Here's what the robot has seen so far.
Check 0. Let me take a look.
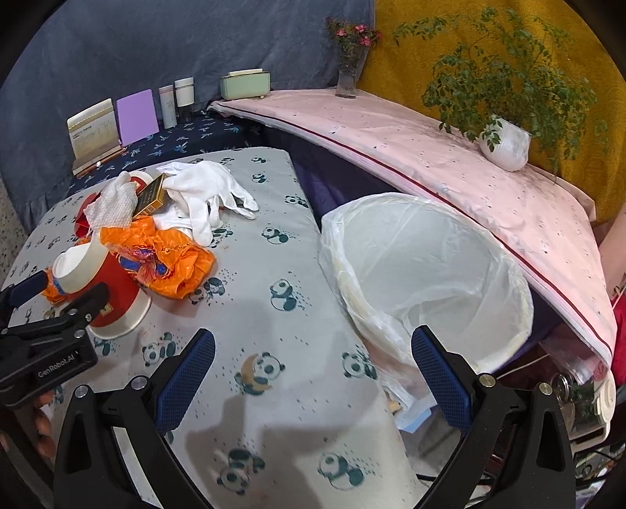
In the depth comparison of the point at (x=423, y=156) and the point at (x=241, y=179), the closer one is the point at (x=241, y=179).
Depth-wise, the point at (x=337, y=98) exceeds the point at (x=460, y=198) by 53.7 cm.
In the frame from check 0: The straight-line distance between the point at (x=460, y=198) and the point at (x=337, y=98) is 80.0 cm.
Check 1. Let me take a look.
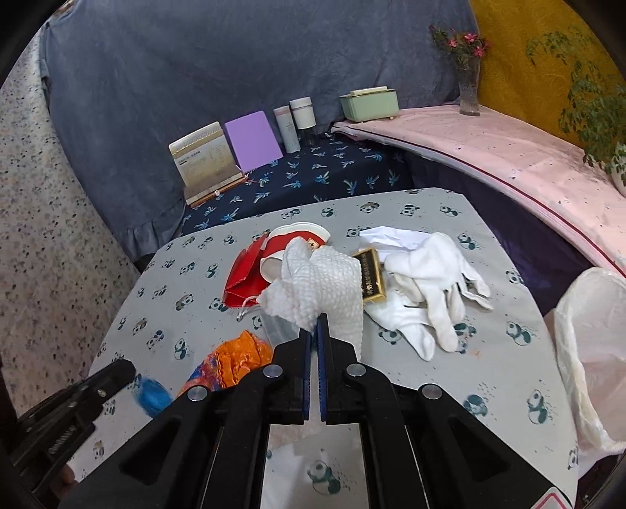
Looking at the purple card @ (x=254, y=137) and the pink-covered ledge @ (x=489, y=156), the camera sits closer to the pink-covered ledge.
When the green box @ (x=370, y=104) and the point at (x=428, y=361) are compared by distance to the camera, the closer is the point at (x=428, y=361).
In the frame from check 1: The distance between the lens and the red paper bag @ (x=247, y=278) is 28.8 cm.
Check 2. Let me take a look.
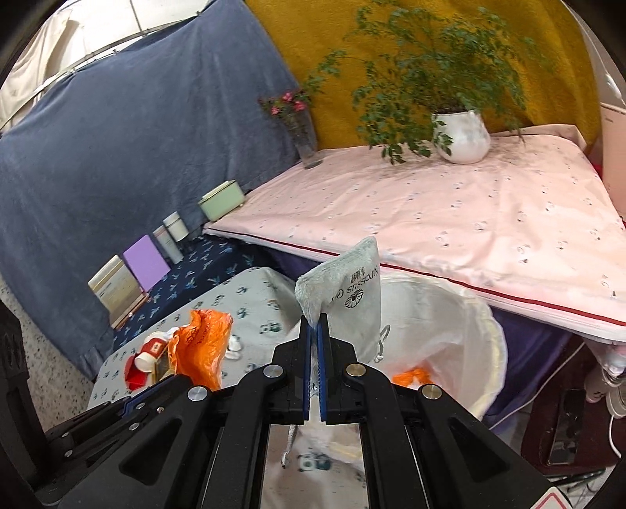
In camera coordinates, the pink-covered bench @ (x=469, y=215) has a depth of 33.2 cm.
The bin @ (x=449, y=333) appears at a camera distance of 29.9 cm.
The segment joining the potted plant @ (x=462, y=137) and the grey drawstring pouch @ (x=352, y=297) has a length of 54.5 cm.
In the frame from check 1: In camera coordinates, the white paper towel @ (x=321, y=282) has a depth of 13.9 cm.
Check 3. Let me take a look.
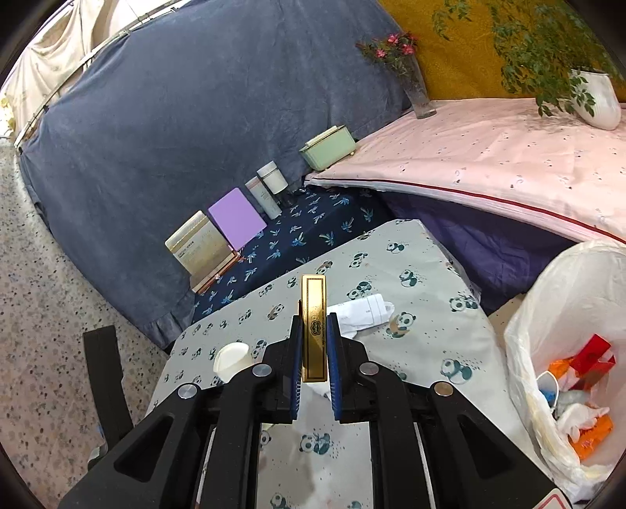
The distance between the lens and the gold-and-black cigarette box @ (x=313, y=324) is 11.4 cm.
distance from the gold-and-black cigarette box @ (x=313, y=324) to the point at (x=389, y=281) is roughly 22.8 cm
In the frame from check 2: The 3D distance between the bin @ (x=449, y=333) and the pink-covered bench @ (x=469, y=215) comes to 18.9 cm.
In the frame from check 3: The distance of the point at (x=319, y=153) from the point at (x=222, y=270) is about 54.5 cm.
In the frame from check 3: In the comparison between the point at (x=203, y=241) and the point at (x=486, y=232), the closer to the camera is the point at (x=486, y=232).
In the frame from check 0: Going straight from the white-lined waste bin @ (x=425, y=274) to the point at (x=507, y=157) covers 44.5 cm.
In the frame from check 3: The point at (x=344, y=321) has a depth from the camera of 26.1 cm.
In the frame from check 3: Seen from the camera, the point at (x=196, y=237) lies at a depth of 89.2 cm.
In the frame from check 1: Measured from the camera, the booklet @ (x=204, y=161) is 76.1 cm away.
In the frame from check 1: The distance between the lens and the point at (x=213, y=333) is 27.2 cm.
